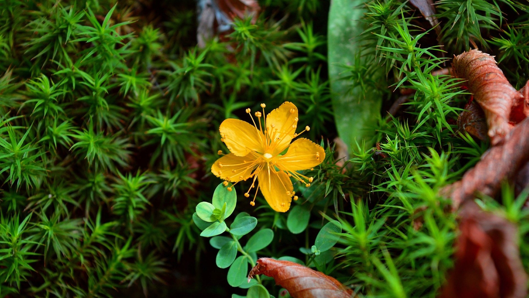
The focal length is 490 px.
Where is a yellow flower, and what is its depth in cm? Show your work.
Position in the image: (267, 154)
Opposite edges: (220, 139), (319, 164)
Apparent span = √((319 - 220)² + (164 - 139)²) = 102 px
Real span ≈ 2.2 cm
Distance from the camera = focal length · real span / apparent span = 490 · 2.2 / 102 = 10.6 cm
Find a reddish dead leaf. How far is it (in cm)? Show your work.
Position in the image: (300, 280)
Opposite edges: (255, 265), (355, 296)
Apparent span = √((355 - 255)² + (296 - 265)²) = 105 px
Real span ≈ 2.0 cm
Distance from the camera = focal length · real span / apparent span = 490 · 2.0 / 105 = 9.3 cm
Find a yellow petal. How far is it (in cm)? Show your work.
Position in the image: (282, 126)
Opposite edges: (275, 155), (287, 101)
Apparent span = √((287 - 275)² + (155 - 101)²) = 55 px
Real span ≈ 1.2 cm
Distance from the camera = focal length · real span / apparent span = 490 · 1.2 / 55 = 10.7 cm
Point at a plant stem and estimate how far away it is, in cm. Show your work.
Position in the image: (246, 255)
Opposite edges: (231, 234), (261, 282)
Apparent span = √((261 - 231)² + (282 - 234)²) = 57 px
Real span ≈ 1.2 cm
Distance from the camera = focal length · real span / apparent span = 490 · 1.2 / 57 = 10.3 cm
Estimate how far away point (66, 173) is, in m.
0.112
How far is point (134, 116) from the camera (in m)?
0.118
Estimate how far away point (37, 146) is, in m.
0.106
